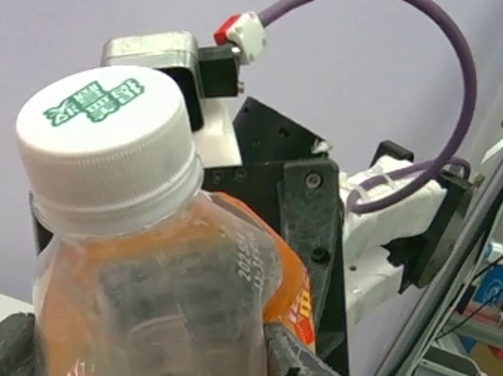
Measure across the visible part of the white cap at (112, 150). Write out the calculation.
Physical size ≈ 2.9 cm
Endpoints: (27, 171), (190, 131)
Size in pixels = √((190 - 27)² + (171 - 131)²) = 168 px
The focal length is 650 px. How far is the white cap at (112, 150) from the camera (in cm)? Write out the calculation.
Distance from the camera = focal length × physical size / size in pixels = 650 × 2.9 / 168 = 11.2 cm
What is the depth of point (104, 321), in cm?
11.8
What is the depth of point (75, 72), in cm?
76.0
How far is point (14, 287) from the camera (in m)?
0.881
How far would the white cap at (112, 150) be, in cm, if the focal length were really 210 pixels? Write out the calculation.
Distance from the camera = focal length × physical size / size in pixels = 210 × 2.9 / 168 = 3.6 cm
